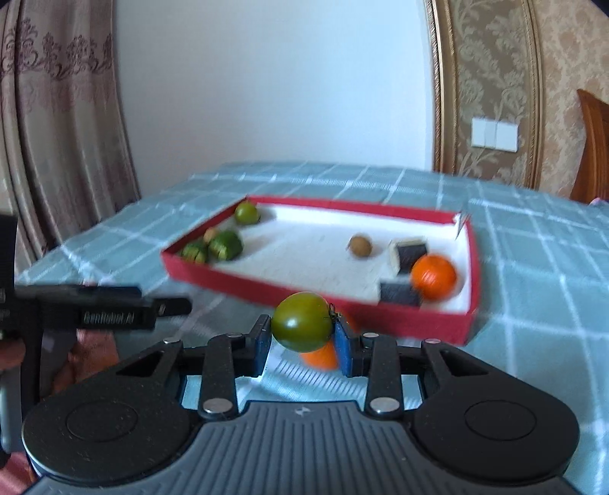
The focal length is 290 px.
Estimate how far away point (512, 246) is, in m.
0.302
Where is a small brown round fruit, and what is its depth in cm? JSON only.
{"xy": [360, 245], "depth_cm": 29.8}
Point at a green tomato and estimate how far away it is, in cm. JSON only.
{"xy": [301, 323], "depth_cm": 12.9}
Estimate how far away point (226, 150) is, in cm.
99.0
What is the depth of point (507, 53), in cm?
53.1
